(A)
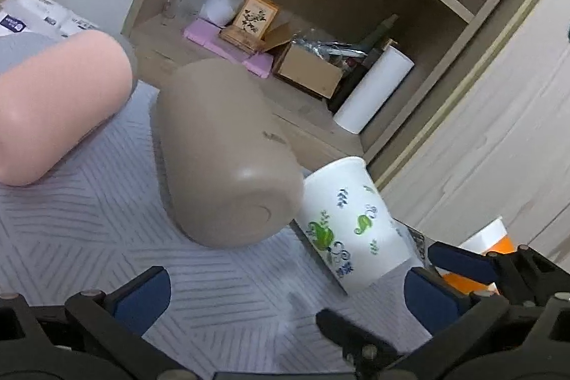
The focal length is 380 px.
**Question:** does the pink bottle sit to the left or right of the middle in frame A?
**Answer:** Left

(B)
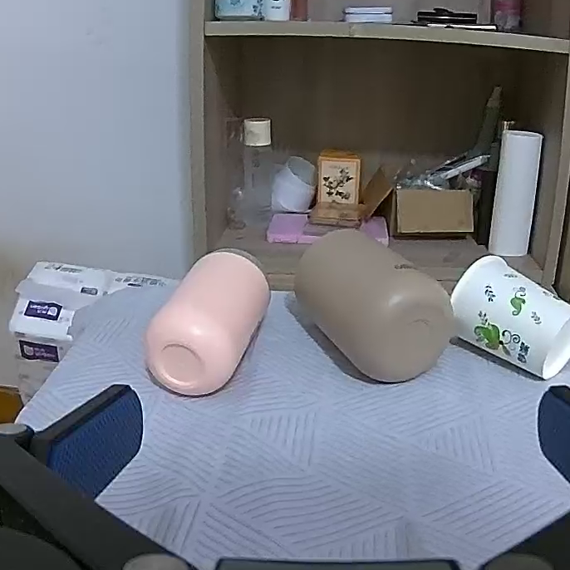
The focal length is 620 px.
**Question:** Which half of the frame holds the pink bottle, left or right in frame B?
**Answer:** Left

